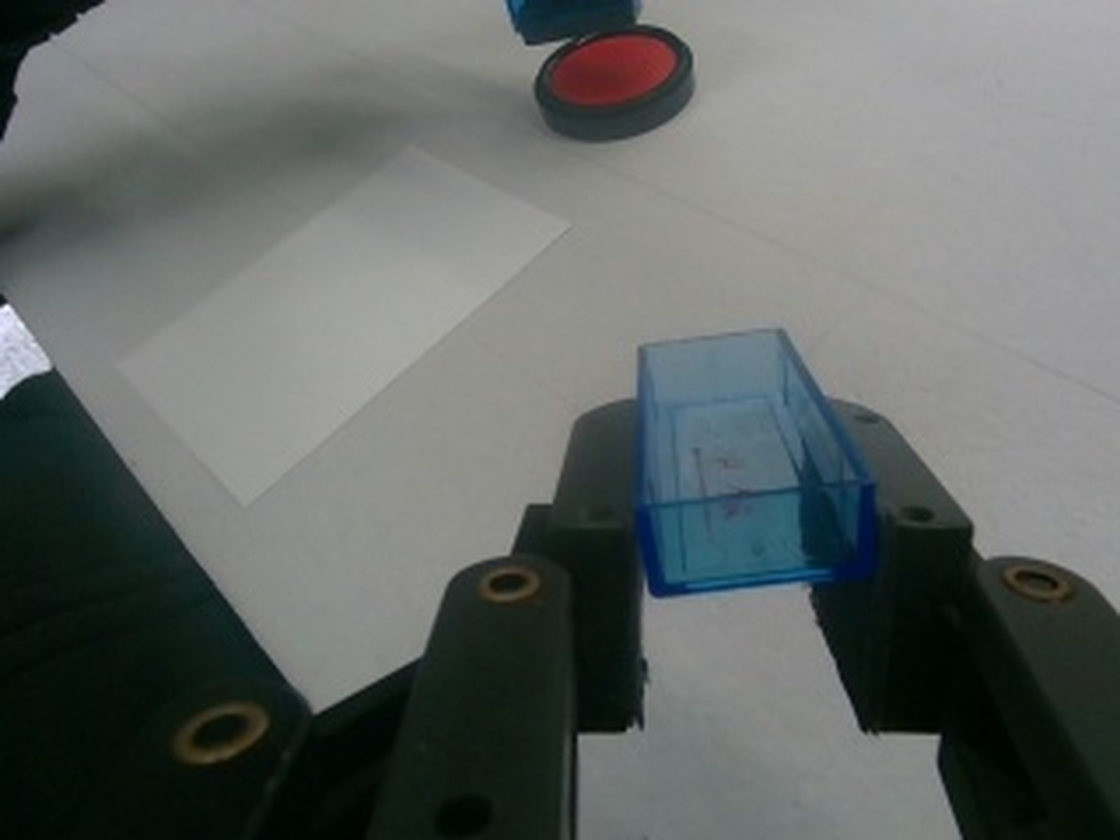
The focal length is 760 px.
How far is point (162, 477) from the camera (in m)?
0.251
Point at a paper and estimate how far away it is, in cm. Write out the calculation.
Position in the image: (264, 369)
Edges: (182, 435), (479, 179)
Size in the image = sqrt((479 - 182)^2 + (435 - 179)^2) = 392 px
Actual size ≈ 14.8 cm
Depth = focal length * actual size / size in the image = 760 * 14.8 / 392 = 28.7 cm
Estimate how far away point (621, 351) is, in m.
0.247
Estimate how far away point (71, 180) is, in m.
0.368
